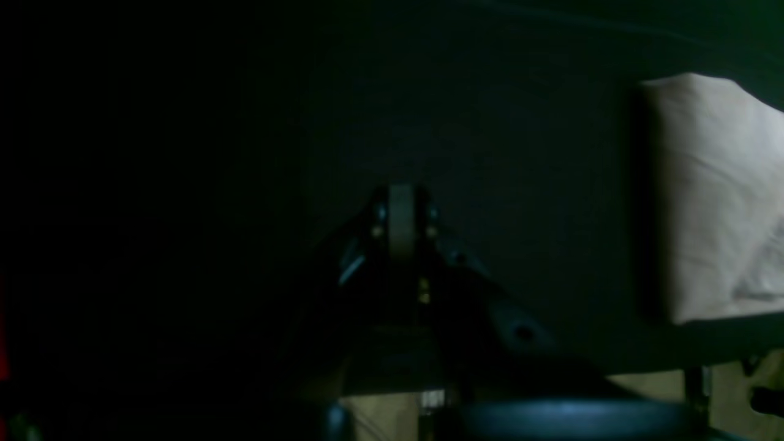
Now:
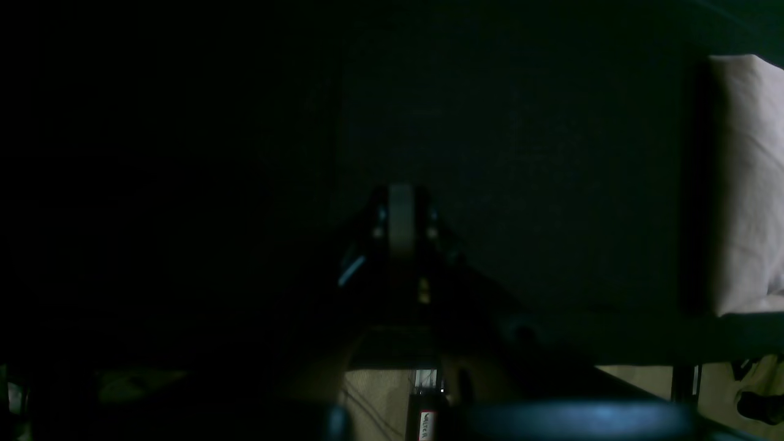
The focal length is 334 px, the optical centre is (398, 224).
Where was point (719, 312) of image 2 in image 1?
[677, 321]
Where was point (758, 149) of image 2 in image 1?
[698, 165]
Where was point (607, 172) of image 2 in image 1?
[552, 200]
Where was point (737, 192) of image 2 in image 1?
[681, 206]
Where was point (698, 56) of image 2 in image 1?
[630, 84]
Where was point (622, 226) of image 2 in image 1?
[572, 248]
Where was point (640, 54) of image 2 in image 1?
[574, 89]
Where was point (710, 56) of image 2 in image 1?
[642, 82]
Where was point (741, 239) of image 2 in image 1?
[689, 250]
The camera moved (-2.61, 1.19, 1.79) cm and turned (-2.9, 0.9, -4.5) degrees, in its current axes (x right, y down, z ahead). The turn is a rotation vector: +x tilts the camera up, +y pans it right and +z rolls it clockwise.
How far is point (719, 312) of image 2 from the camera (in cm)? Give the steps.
Same point in image 1: (677, 321)
Lens distortion: small
Corrected for the turn = (677, 321) rotated by (2.9, -0.9, 4.5) degrees = (657, 323)
Shift in x = 657 - 719 = -62 px
Pixels from centre = 657 - 398 = 259 px
Depth = (focal length * move right - pixels from centre * move ahead) / shift = (334 * (-2.61) - 259 * 1.79) / (-62) = (-871.74 - 463.61) / (-62) = -1335.35 / (-62) = 21.5 cm
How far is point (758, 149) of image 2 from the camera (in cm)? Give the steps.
Same point in image 1: (698, 165)
Lens distortion: too large to triangulate
Depth by eye ~ 20.6 cm
